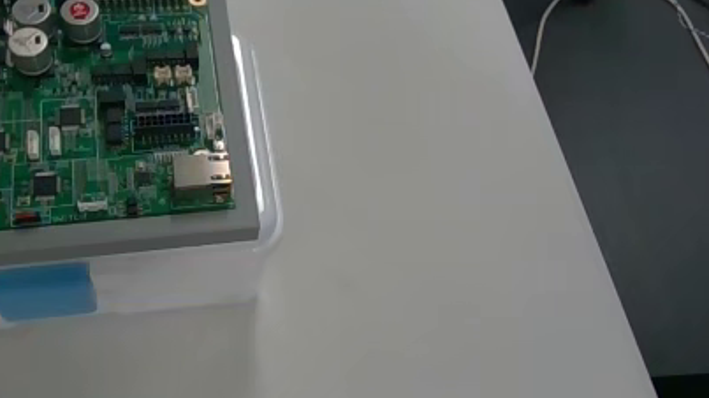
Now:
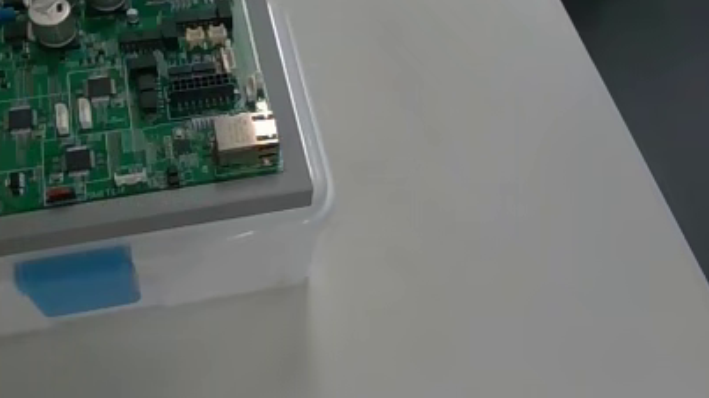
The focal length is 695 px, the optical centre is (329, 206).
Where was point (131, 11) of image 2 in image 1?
[104, 45]
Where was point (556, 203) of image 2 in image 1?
[497, 239]
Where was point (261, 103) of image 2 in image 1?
[218, 142]
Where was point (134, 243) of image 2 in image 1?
[93, 262]
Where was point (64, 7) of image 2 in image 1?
[42, 40]
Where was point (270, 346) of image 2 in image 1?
[217, 357]
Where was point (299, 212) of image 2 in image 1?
[247, 244]
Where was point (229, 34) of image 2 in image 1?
[195, 73]
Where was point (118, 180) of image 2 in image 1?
[81, 207]
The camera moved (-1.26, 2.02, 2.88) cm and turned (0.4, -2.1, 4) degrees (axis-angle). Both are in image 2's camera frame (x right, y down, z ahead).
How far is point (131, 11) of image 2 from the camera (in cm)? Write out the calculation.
Match in image 1: (104, 45)
Lens distortion: small
With the camera's turn undone = (104, 45) rotated by (-0.4, 2.1, -4) degrees = (122, 67)
Parallax in y = 67 - 11 = 56 px
Pixels from centre = 67 - 206 = -139 px
Depth = (focal length × move down - pixels from centre × move ahead) / parallax = (695 × 2.02 - (-139) × 2.88) / 56 = (1403.9 - (-400.32)) / 56 = 1804.22 / 56 = 32.2 cm
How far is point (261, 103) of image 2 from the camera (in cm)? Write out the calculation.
Match in image 1: (218, 142)
Lens distortion: small
With the camera's turn undone = (218, 142) rotated by (-0.4, 2.1, -4) degrees = (240, 154)
Parallax in y = 154 - 103 = 51 px
Pixels from centre = 154 - 206 = -52 px
Depth = (focal length × move down - pixels from centre × move ahead) / parallax = (695 × 2.02 - (-52) × 2.88) / 51 = (1403.9 - (-149.76)) / 51 = 1553.66 / 51 = 30.5 cm
